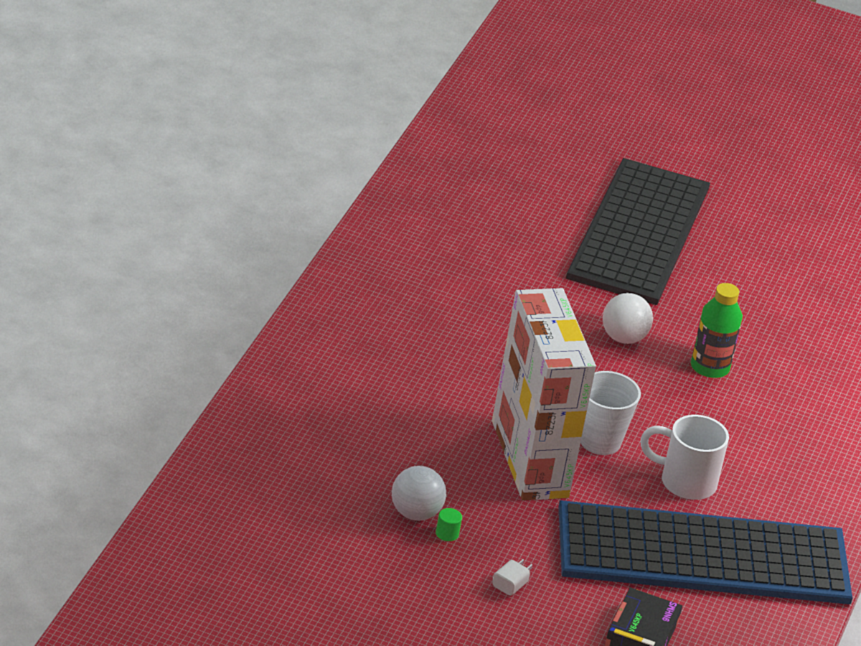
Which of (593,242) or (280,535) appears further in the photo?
(593,242)

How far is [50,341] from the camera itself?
5.393 m

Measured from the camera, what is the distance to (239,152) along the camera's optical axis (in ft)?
19.270

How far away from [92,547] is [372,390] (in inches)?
33.71

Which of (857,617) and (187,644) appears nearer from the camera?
(187,644)

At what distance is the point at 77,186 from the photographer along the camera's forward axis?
573.1cm

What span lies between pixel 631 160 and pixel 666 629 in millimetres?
989

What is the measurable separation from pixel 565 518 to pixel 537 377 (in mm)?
186

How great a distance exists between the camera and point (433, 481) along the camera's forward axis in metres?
4.100

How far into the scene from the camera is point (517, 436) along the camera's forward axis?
13.769ft

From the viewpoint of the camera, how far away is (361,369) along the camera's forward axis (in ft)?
14.290

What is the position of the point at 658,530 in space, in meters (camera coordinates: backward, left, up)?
(-4.159, -0.282, -0.256)

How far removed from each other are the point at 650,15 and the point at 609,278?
709 millimetres

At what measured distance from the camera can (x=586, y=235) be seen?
15.189 ft

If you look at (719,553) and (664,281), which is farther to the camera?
(664,281)

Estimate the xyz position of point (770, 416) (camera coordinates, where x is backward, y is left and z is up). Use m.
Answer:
(-4.389, -0.444, -0.122)

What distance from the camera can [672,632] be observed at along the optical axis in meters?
4.022
